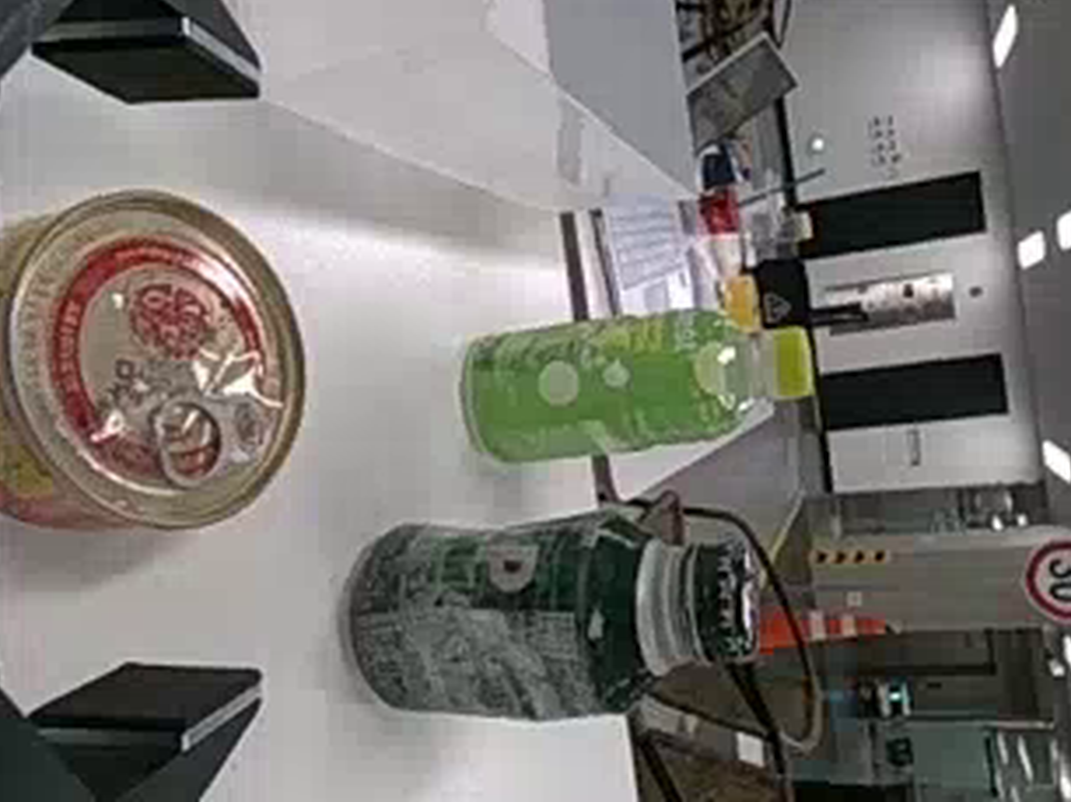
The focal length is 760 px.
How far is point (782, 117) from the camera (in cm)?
785.2
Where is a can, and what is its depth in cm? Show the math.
Pixel: (148, 334)
Endpoints: (148, 194), (148, 527)
Span in the image = 527 - 194 = 333 px
Physical span ~ 7.4 cm
Depth = focal length * physical span / span in the image = 760 * 7.4 / 333 = 16.9 cm
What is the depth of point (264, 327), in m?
0.20
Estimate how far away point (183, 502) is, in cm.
17.0
